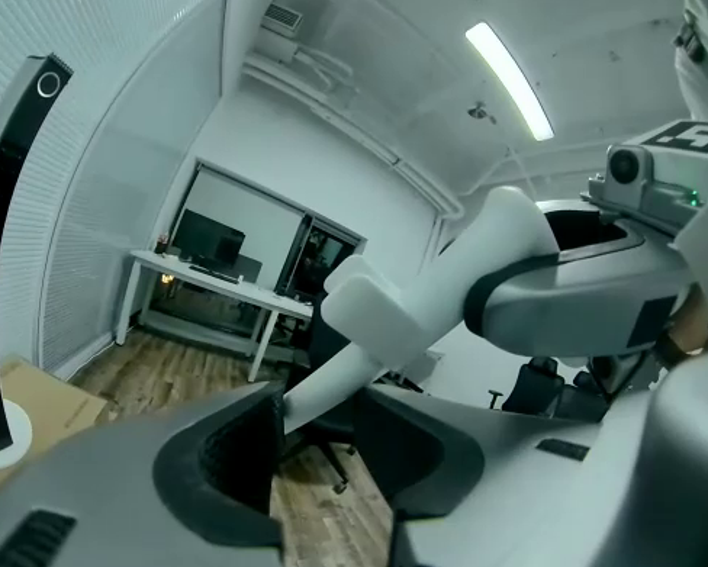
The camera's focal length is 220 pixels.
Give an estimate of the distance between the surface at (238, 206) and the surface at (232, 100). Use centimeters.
124.0 cm
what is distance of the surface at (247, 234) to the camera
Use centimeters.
223.5 cm
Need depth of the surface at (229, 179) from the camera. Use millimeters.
2030 mm
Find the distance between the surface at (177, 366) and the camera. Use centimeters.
137.2 cm
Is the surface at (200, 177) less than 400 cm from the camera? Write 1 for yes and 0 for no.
1
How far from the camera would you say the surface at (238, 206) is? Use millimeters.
2135 mm
